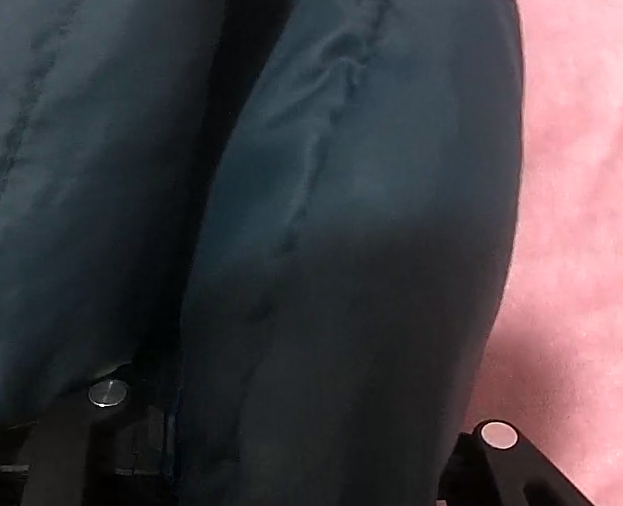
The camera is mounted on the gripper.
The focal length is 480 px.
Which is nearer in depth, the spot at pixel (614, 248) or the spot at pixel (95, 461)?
the spot at pixel (95, 461)
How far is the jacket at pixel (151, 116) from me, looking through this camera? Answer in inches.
2.7 inches
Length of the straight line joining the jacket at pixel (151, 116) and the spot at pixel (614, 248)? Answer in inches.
5.8 inches
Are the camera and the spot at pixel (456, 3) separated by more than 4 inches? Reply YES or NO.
NO
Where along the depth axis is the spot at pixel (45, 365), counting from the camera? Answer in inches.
2.8 inches
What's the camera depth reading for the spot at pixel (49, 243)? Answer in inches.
2.6 inches
